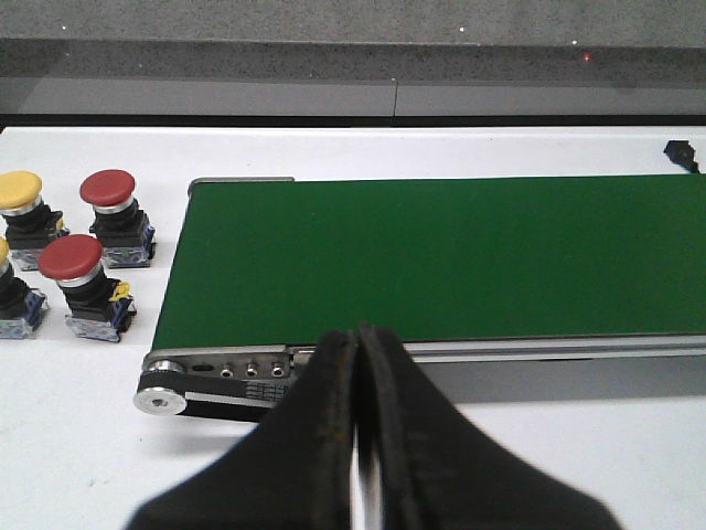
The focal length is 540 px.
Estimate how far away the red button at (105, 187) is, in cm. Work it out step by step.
True size ≈ 3.6 cm
Endpoints: (81, 187), (134, 187)
Apparent size = 134 - 81 = 53 px
Depth = focal length · true size / apparent size = 540 · 3.6 / 53 = 36.7 cm
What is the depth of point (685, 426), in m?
0.353
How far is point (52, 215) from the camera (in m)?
0.420
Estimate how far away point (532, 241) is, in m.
0.373
